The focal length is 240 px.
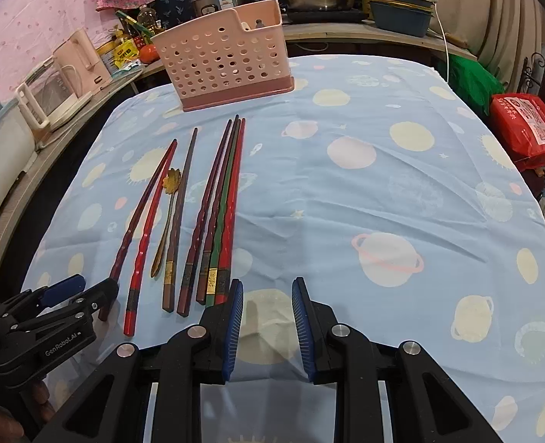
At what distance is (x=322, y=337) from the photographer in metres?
0.076

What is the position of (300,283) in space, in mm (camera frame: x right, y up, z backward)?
(14, -31, -115)

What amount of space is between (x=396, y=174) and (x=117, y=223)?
285 mm

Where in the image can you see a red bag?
[525,128]

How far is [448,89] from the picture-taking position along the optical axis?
283mm

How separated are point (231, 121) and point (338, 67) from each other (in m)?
0.236

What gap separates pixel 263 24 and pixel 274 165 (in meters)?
0.251

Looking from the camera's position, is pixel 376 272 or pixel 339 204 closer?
pixel 376 272

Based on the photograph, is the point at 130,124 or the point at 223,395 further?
the point at 130,124

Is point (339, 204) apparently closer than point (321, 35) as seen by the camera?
Yes

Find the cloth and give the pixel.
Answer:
(398, 200)

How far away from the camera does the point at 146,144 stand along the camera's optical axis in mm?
310

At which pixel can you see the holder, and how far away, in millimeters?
(226, 55), 264 millimeters

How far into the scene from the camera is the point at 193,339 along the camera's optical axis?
2.78 inches

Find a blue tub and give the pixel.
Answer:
(398,17)

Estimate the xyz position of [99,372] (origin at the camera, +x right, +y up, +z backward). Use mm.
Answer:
(-54, -47, -48)

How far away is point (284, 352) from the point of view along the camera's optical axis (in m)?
0.125

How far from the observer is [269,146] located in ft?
0.781

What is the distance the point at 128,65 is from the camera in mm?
589

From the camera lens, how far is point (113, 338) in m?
0.146

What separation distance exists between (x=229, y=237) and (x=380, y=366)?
5.49 inches
